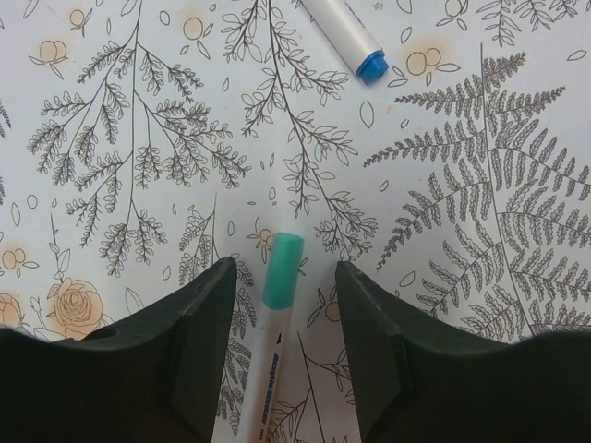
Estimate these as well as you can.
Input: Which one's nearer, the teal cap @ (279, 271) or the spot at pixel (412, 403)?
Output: spot at pixel (412, 403)
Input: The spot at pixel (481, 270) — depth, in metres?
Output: 0.145
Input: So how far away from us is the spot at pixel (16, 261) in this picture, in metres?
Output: 0.175
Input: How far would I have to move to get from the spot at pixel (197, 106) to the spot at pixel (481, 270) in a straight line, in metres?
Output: 0.137
